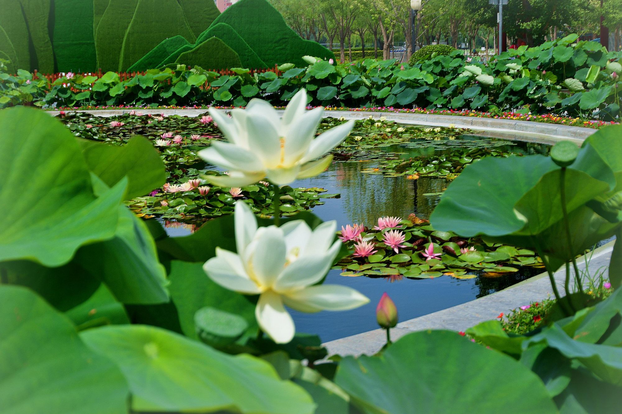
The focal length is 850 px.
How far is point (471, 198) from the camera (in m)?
1.221
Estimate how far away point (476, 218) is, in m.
1.217
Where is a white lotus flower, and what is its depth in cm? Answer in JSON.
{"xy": [281, 270], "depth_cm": 102.6}
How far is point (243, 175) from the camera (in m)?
1.097
